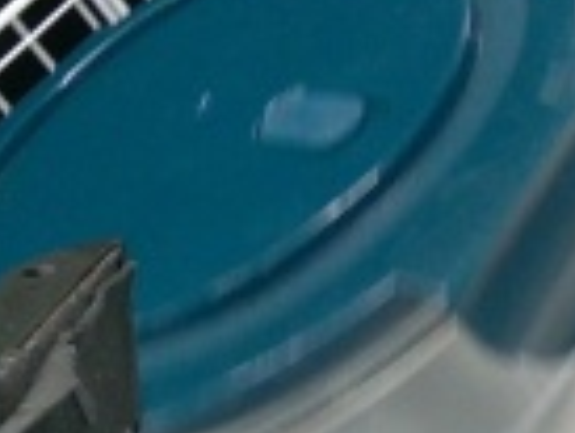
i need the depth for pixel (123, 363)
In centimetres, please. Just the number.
9.6
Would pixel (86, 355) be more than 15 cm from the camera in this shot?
no
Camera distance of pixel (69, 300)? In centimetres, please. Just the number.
8.8
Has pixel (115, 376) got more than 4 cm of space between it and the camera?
yes
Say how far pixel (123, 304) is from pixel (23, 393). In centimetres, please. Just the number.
2.0
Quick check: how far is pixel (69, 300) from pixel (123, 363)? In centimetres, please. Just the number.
1.1
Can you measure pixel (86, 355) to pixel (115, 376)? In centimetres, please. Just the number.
0.8
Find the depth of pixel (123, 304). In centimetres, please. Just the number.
9.7
